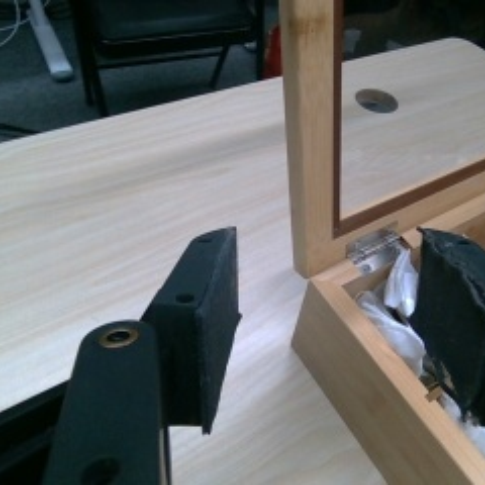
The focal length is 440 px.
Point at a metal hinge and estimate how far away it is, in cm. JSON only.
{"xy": [374, 249], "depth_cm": 24.9}
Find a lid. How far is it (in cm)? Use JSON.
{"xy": [427, 116], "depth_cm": 24.1}
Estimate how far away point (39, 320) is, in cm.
27.4
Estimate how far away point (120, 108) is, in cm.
145.9
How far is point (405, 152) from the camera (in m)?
0.243
